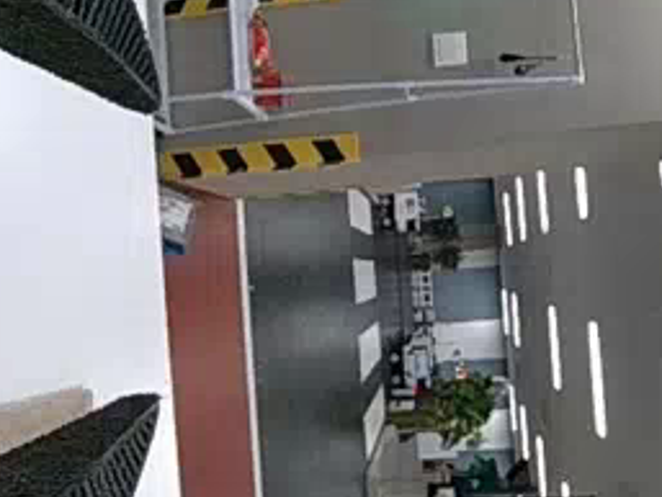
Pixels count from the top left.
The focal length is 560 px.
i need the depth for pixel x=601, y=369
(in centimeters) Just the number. 574.5
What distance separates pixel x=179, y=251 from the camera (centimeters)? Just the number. 217.5
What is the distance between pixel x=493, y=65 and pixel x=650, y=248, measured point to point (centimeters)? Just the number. 295.3
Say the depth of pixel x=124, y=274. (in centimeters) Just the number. 50.9
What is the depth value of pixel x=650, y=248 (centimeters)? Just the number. 413.7
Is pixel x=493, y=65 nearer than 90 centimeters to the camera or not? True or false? false
